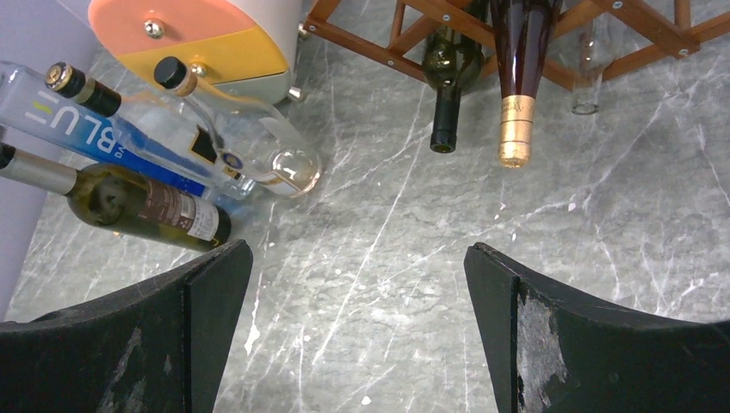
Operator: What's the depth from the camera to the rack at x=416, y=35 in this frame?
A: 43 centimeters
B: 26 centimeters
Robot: A: 43 centimeters
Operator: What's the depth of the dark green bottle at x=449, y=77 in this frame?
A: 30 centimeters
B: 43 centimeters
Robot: B: 43 centimeters
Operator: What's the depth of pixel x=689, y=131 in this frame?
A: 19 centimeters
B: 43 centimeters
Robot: B: 43 centimeters
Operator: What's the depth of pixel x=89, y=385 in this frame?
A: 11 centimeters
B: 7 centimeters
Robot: B: 7 centimeters
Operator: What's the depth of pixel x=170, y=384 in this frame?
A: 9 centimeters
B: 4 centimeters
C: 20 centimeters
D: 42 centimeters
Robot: A: 9 centimeters
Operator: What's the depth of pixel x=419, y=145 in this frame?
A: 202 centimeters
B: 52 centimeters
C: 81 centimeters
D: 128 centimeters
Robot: B: 52 centimeters
